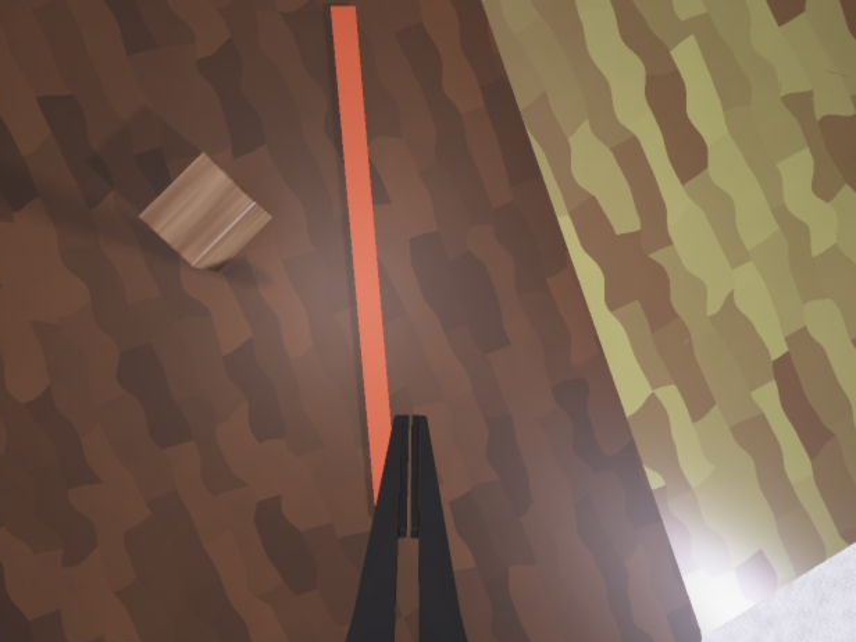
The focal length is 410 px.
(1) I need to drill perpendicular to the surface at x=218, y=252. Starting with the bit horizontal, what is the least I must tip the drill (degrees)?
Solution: 0 degrees
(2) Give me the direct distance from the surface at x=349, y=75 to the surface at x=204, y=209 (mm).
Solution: 86 millimetres
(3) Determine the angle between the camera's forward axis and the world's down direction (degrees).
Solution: 8 degrees
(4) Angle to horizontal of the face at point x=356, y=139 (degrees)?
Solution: 0 degrees
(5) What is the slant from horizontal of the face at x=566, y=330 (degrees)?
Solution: 0 degrees
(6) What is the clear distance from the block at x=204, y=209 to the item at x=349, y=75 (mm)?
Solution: 33 millimetres
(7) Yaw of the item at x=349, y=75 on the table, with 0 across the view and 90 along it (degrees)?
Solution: 86 degrees
